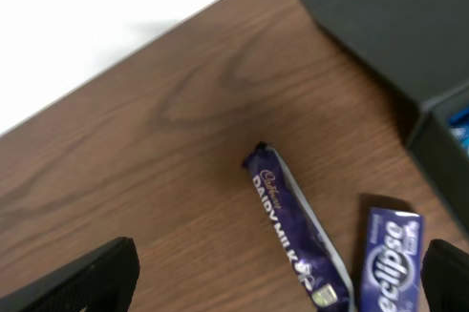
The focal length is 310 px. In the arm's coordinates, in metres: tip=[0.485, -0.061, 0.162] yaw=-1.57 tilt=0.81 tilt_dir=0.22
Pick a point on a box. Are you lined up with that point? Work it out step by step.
Box: pixel (452, 31)
Going straight down, the gripper lands at: (317, 253)
Offset right in the image ≈ 0.096 m
Offset up in the image ≈ 0.135 m
Image right, in the arm's axes = (cos(yaw), sin(yaw)) = (cos(-1.57), sin(-1.57)) = (0.001, -1.000)
Image up, in the arm's axes = (-sin(yaw), cos(yaw)) = (1.000, 0.001)
Move = offset right * image right + offset up * image up = 0.096 * (0.001, -1.000) + 0.135 * (1.000, 0.001) = (0.135, -0.096) m
Goal = tip + move = (0.485, -0.061) + (0.135, -0.096) = (0.620, -0.157) m
Length of the move = sqrt(0.135^2 + (-0.096)^2) = 0.166 m
Lined up (within 0.02 m)? 0.166 >= 0.02, so no
